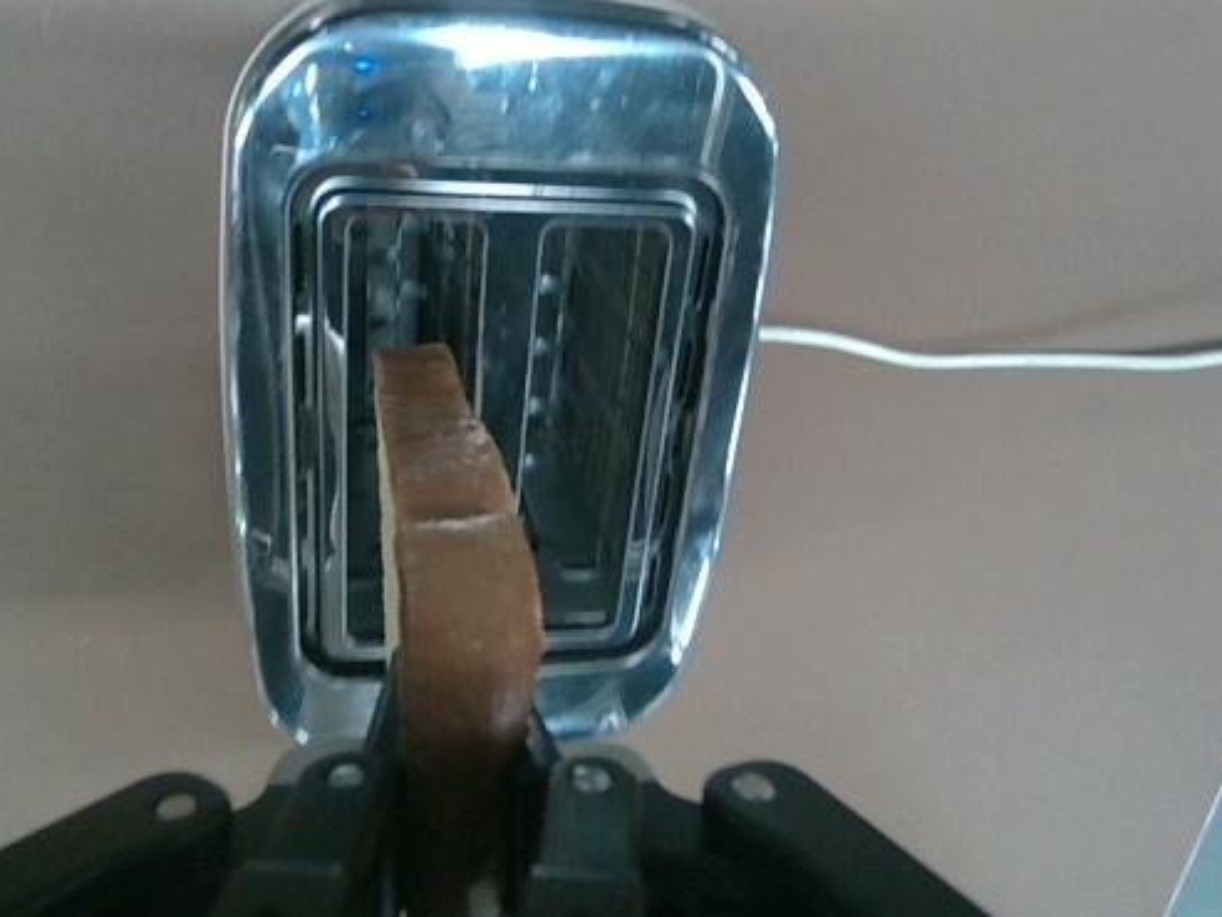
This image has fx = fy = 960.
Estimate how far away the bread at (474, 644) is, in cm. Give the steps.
True span: about 2.0 cm
Endpoints: (390, 650), (544, 640)
Span in pixels = sqrt((544 - 390)^2 + (650 - 640)^2) = 154 px
Depth = focal length * true span / span in pixels = 960 * 2.0 / 154 = 12.5 cm
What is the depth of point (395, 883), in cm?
12.1
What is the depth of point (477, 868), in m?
0.12
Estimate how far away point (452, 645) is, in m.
0.12
